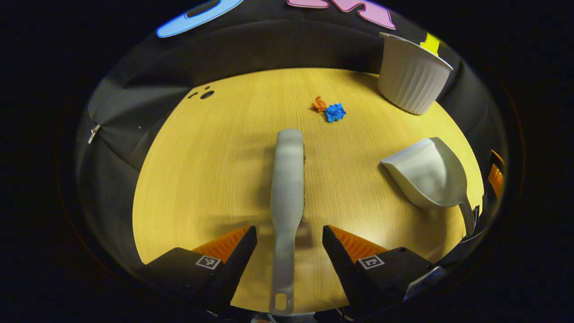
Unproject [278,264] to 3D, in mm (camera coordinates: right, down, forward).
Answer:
(-8, 105, 104)

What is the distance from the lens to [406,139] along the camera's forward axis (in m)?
0.227

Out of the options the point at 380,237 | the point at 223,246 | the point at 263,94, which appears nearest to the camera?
the point at 223,246

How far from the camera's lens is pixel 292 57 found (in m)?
0.351

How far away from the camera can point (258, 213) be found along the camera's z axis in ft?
0.609

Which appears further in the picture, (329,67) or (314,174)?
(329,67)

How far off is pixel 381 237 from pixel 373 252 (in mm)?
119

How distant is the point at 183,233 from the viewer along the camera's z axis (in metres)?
0.170

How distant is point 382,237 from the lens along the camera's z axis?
0.150 meters

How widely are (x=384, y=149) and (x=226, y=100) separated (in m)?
0.398

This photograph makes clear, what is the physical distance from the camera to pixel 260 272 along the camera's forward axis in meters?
0.143

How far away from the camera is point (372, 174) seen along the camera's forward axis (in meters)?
0.201

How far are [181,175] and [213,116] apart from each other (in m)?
0.174

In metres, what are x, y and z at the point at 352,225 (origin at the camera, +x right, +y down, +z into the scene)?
(0.092, 0.095, 0.167)

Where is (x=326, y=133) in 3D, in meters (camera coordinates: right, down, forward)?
(0.073, -0.064, 0.247)

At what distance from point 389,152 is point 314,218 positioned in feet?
0.626

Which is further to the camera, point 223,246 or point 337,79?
point 337,79

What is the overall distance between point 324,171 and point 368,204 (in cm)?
8.9

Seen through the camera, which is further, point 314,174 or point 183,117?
point 183,117

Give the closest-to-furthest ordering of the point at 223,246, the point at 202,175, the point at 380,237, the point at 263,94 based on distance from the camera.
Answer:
the point at 223,246 < the point at 380,237 < the point at 202,175 < the point at 263,94

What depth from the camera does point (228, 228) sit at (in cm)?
17.7

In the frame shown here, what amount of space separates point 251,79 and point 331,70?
27.4 centimetres

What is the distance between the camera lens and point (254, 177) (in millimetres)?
213
